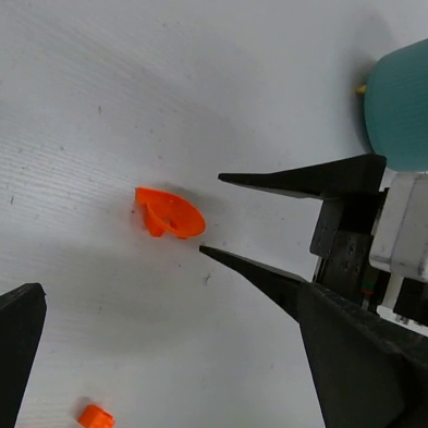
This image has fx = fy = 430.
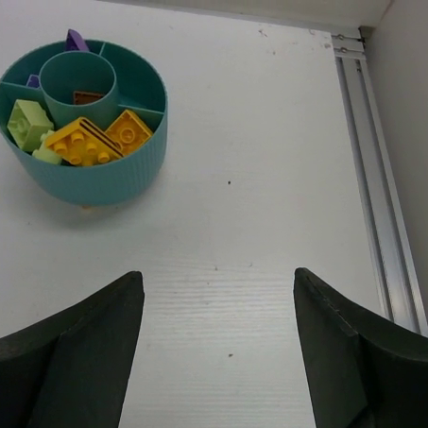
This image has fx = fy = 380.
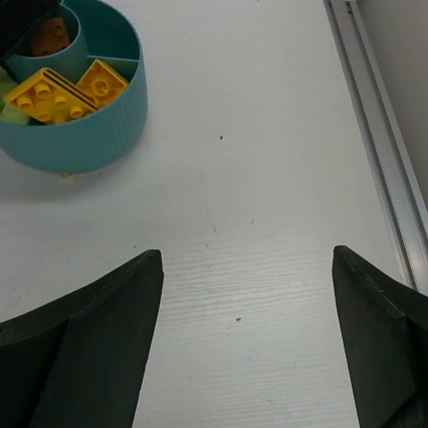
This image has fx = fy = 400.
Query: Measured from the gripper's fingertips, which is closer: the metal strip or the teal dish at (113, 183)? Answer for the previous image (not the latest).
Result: The teal dish
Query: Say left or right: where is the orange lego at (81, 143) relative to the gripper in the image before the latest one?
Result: Left
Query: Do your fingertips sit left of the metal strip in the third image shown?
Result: Yes
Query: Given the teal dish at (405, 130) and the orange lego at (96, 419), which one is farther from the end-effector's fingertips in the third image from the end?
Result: The teal dish
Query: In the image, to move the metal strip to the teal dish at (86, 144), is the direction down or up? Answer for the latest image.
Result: Up
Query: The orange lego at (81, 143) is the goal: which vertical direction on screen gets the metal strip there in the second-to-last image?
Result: Up
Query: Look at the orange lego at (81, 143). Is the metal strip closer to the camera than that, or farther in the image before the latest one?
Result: Farther
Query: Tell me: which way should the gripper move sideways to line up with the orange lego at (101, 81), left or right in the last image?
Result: Left
